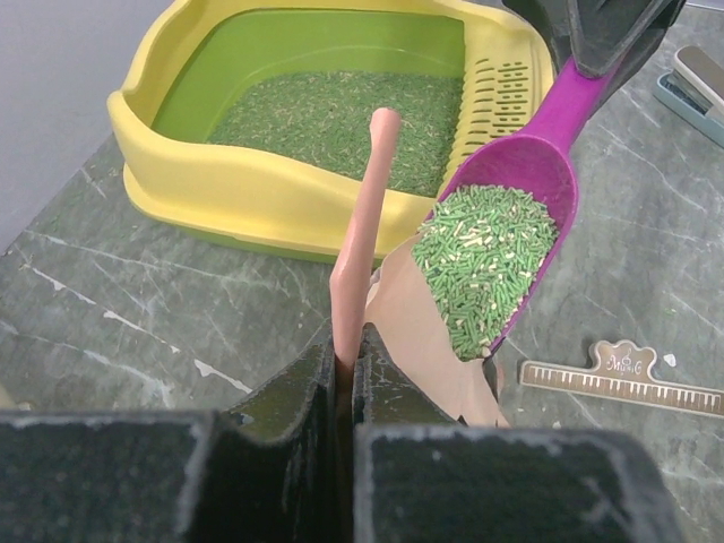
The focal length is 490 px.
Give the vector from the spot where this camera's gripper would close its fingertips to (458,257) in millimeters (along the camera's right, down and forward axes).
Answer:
(44, -24, 58)

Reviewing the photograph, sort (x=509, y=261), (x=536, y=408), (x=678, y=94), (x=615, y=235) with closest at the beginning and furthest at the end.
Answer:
1. (x=509, y=261)
2. (x=536, y=408)
3. (x=615, y=235)
4. (x=678, y=94)

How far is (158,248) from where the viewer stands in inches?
19.80

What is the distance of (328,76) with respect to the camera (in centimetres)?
55.8

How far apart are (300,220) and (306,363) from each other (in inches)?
10.67

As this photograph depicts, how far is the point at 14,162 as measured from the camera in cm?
51.2

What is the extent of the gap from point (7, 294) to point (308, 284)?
0.318 m

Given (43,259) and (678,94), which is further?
(43,259)

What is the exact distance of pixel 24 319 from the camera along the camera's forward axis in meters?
0.487

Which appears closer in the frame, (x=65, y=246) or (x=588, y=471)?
(x=588, y=471)

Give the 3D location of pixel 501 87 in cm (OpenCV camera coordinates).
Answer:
(12.0, -15.7, 41.5)

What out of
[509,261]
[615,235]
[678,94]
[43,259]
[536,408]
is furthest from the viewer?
[43,259]

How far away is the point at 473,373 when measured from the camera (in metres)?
0.190

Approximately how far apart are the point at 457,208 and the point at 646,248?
0.288m

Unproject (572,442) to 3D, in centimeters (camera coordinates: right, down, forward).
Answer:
(1.5, 1.2, 3.3)

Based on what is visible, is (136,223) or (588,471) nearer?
(588,471)

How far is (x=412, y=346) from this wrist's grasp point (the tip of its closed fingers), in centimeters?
2.6

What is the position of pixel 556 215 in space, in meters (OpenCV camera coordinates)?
(0.088, -0.025, 0.219)

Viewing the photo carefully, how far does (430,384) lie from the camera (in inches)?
6.67

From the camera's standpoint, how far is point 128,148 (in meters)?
0.373

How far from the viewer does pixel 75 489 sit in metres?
0.032

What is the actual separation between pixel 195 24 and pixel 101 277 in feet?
0.885

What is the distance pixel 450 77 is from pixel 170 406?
43.0cm

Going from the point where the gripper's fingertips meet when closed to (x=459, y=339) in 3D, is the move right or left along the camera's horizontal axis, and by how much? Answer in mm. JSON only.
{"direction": "right", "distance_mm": 41}

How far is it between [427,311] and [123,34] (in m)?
0.569

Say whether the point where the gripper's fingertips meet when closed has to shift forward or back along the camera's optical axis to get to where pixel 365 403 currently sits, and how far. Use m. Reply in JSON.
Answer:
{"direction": "back", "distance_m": 0.064}

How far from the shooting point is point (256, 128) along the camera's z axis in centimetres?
52.4
